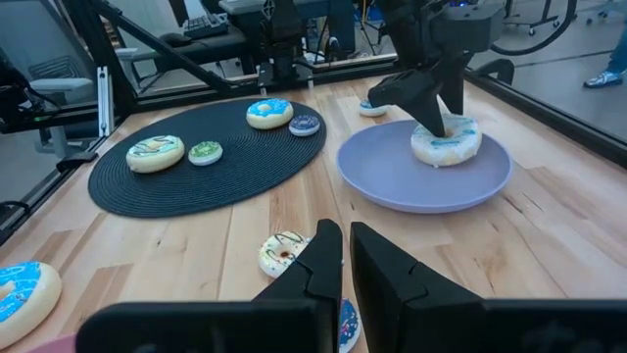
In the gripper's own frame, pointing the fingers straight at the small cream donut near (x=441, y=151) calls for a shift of 14 cm to the right and 4 cm down.
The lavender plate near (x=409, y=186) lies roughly 27 cm from the fingertips.
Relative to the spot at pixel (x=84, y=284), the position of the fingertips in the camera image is higher.
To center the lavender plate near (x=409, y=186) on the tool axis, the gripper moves 10 cm to the right and 8 cm down.
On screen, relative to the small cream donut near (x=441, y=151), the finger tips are lower.
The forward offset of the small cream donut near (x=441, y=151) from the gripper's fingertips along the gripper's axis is 26 cm.
